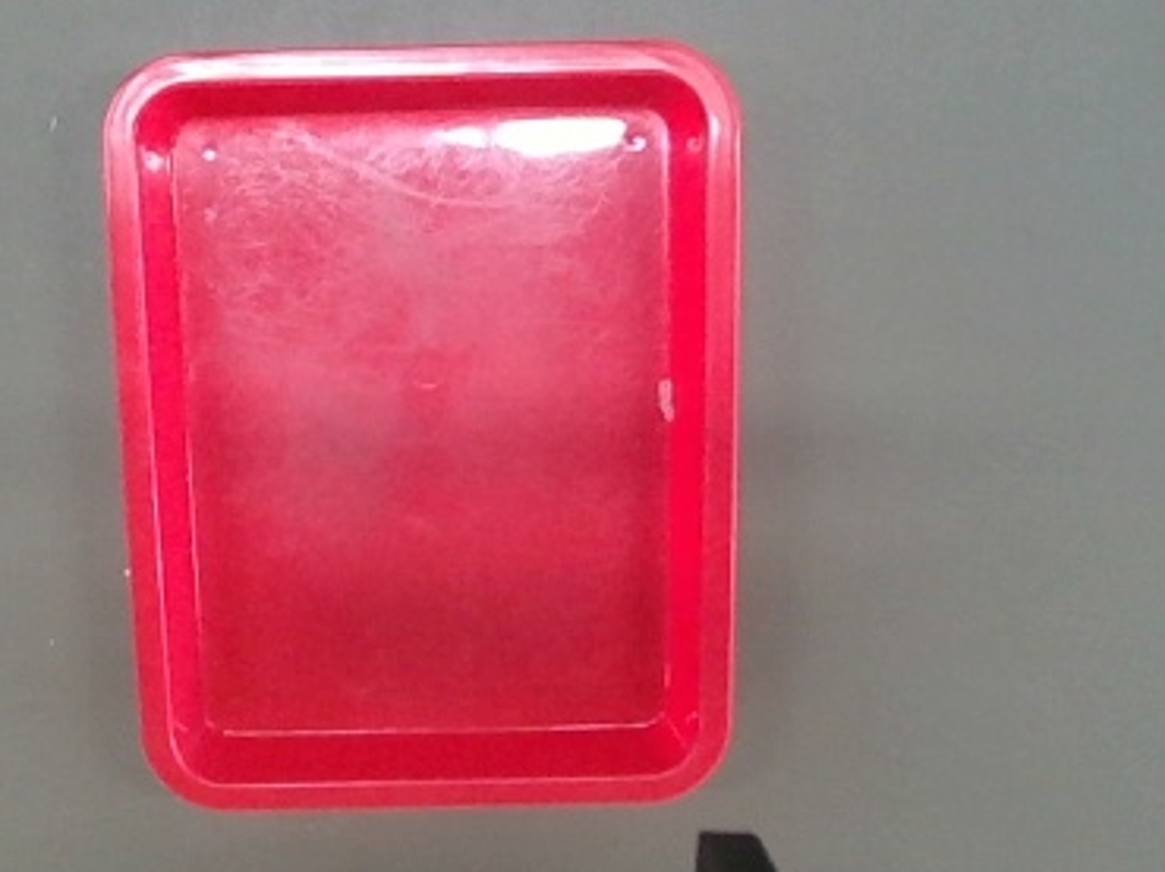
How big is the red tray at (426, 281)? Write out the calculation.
Physical size ≈ 33.2 cm
Edge pixels: (420, 50), (434, 803)
Size in the image = √((434 − 420)² + (803 − 50)²) = 753 px
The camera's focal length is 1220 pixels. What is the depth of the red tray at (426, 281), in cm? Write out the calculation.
Distance from the camera = focal length × physical size ÷ size in the image = 1220 × 33.2 ÷ 753 = 53.8 cm
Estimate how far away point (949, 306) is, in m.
0.544
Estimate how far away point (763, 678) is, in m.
0.573
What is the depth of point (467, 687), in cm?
57.3
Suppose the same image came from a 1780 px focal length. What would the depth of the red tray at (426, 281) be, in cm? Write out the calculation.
Distance from the camera = focal length × physical size ÷ size in the image = 1780 × 33.2 ÷ 753 = 78.5 cm
